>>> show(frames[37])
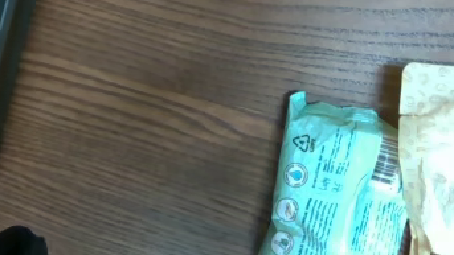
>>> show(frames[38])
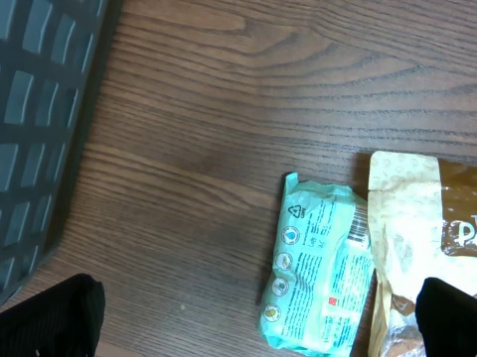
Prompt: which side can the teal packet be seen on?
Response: Right

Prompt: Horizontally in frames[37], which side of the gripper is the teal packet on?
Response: Right

